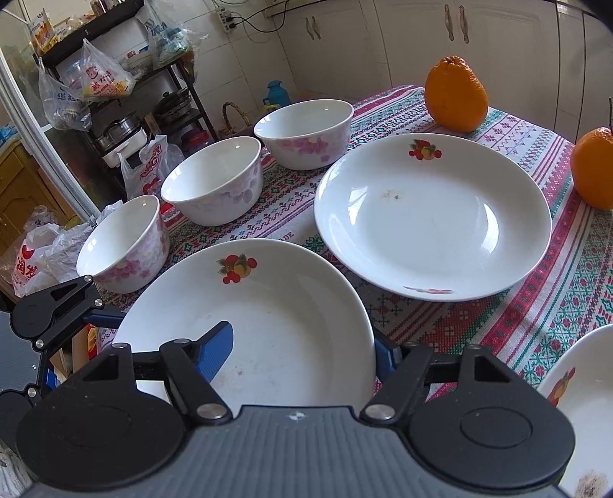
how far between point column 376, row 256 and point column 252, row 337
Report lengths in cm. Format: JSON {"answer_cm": 10.2}
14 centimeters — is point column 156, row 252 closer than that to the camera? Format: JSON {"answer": false}
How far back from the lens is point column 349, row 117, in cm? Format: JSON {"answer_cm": 24.3}
